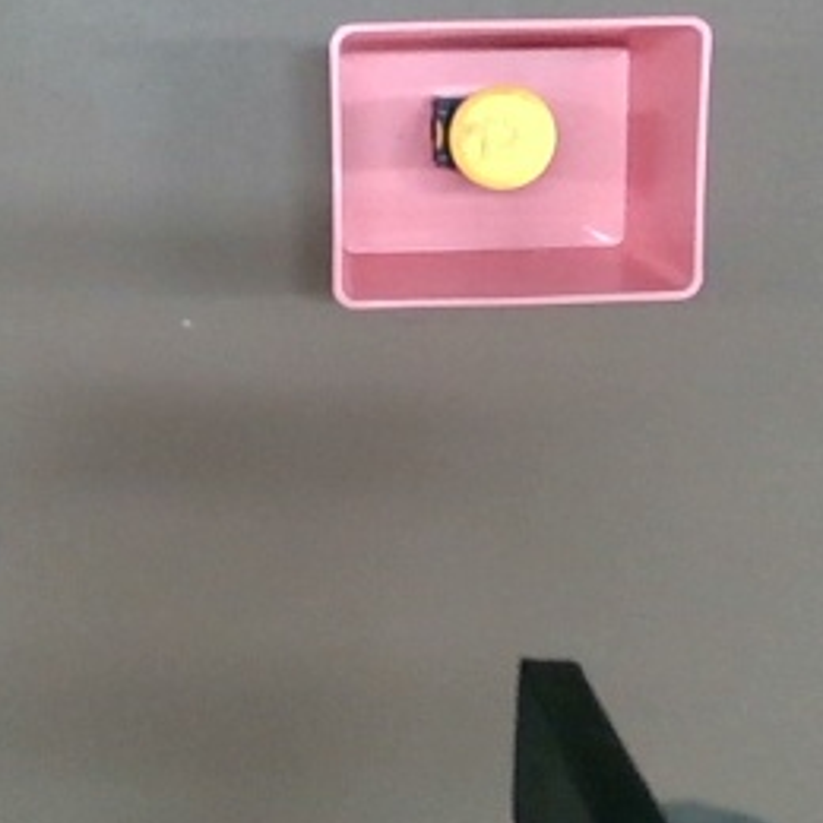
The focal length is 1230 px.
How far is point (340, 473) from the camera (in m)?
0.559
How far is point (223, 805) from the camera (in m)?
0.583
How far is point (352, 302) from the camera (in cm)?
47.7
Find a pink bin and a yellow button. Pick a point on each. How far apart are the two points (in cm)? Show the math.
Pink bin: pixel (609, 226), depth ≈ 54.3 cm
Yellow button: pixel (504, 128), depth ≈ 45.2 cm
Offset in the image plane ≈ 7.4 cm
Depth offset = 54.3 - 45.2 = 9.1 cm
Total distance = √(offset in the image plane² + depth offset²) = √(7.4² + 9.1²) = 11.7 cm
